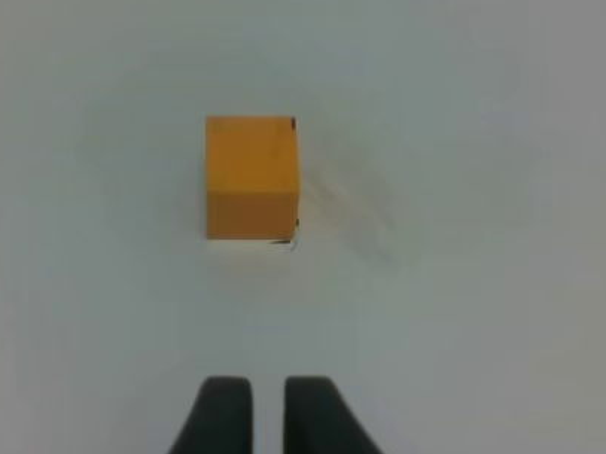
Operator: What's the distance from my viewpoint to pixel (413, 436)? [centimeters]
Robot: Around 35.8 centimeters.
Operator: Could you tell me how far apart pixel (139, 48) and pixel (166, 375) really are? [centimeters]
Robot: About 18.1 centimeters.
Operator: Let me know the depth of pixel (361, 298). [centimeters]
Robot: Somewhere near 39.1 centimeters.
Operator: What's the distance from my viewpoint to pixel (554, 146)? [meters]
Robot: Its depth is about 0.448 meters.
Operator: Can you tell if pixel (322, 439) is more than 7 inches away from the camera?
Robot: No.
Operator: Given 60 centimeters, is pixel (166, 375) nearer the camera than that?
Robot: Yes.
